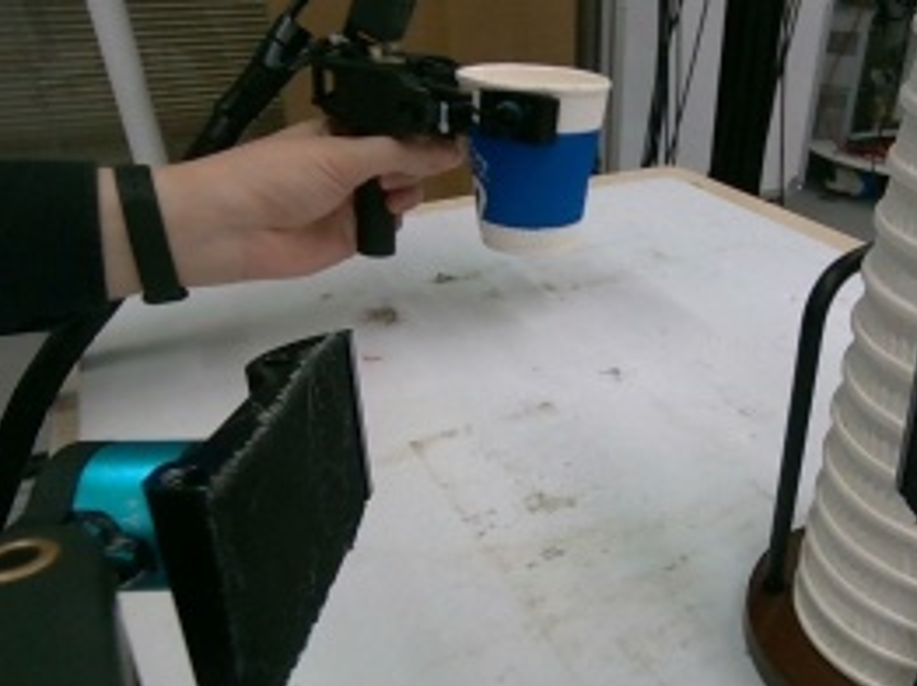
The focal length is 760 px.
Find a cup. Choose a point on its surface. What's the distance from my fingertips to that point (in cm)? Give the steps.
Where the fingertips would meet: pixel (633, 463), depth ≈ 11.2 cm
Cup: pixel (533, 148), depth ≈ 39.0 cm
Forward = object depth - fingertip depth = 39.0 - 11.2 = 27.8 cm
Right of the fingertips ≈ -2.9 cm
Down from the fingertips ≈ -14.5 cm
Distance = √(forward² + right² + down²) = √(27.8² + (-2.9)² + (-14.5)²) = 31.5 cm
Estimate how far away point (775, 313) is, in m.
0.481
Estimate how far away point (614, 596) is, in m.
0.279
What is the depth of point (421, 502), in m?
0.323
